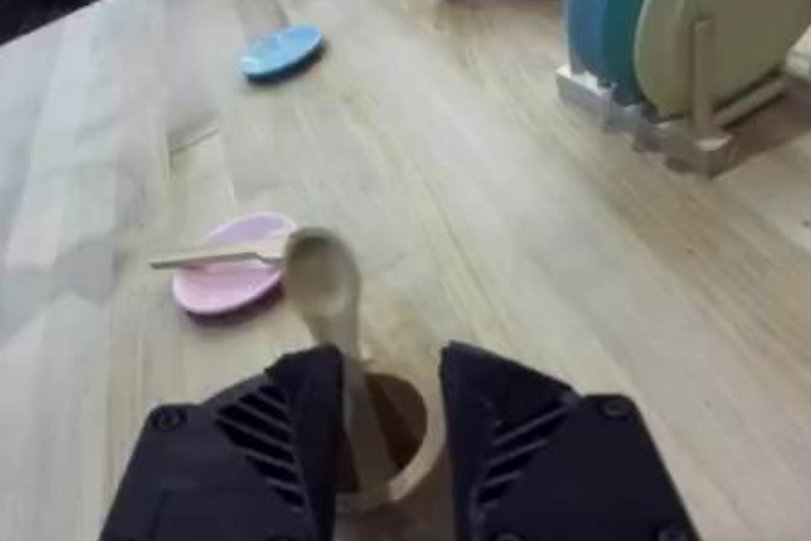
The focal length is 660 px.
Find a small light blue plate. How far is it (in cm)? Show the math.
Location: (280, 51)
Edge pixels: (243, 71), (321, 32)
Size in the image = √((321 − 243)² + (71 − 32)²) = 87 px
Actual size ≈ 7.5 cm
Depth = focal length × actual size ÷ size in the image = 660 × 7.5 ÷ 87 = 56.9 cm
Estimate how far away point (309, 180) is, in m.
0.430
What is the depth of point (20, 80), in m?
0.807
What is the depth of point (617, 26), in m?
0.297
